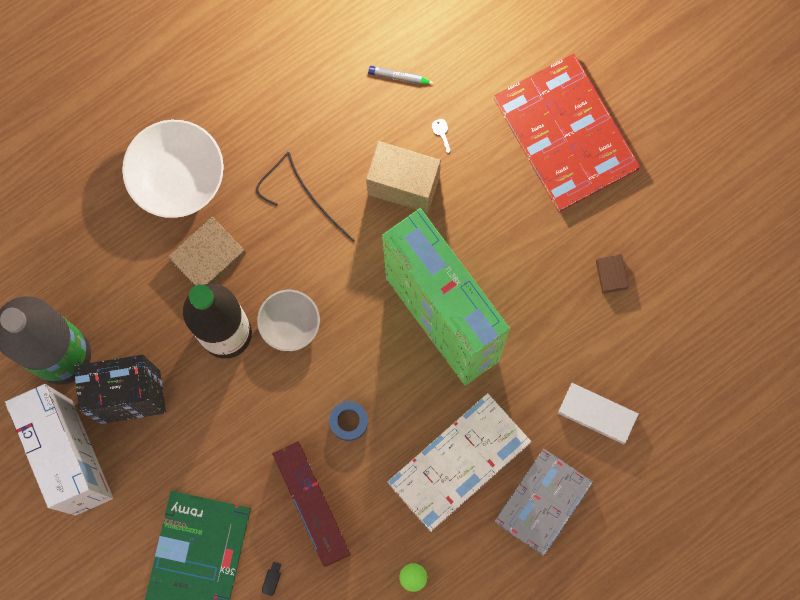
[request] Range to the box seen at (x=311, y=504) in meters?
[reply] 2.4 metres
[request] How far is pixel (x=51, y=170) to the bottle seen at (x=217, y=320) in meters?
[reply] 0.4 metres
[request] Distance from pixel (x=225, y=494) to pixel (x=332, y=595) in meters?
[reply] 0.2 metres
[request] In this picture, how far from the camera is the bottle seen at (x=217, y=320) in meters?
[reply] 2.3 metres
[request] In the actual world, the box seen at (x=311, y=504) is how far from pixel (x=413, y=394) in meters?
[reply] 0.2 metres
[request] what depth is pixel (x=566, y=160) at
(Unit: meters)
[reply] 2.5 metres
[request] the depth at pixel (x=312, y=527) in meters?
[reply] 2.4 metres
